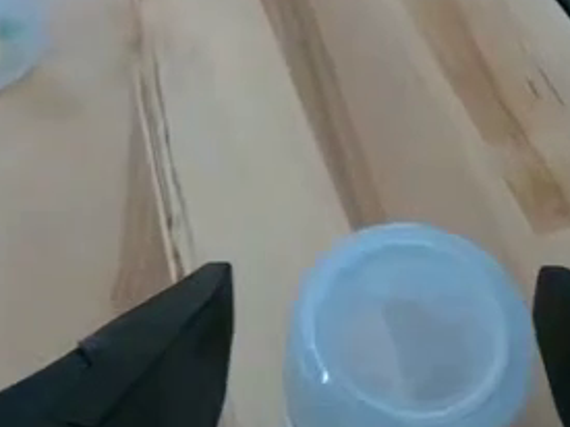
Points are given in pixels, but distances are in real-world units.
distance from pixel 193,158 to pixel 467,280? Tell me briefly. 4.1 inches or so.
Camera distance of pixel 295,131? Tell me briefly. Looks like 7.1 inches.
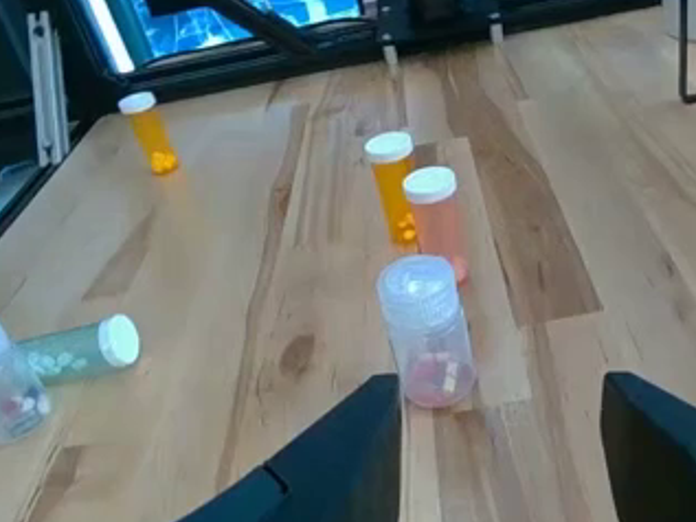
distance from pixel 431,191 to pixel 113,213? Tell me briefly. 11.9 inches or so.
Camera distance of pixel 42,281? Tell me briefly. Looks like 19.4 inches.
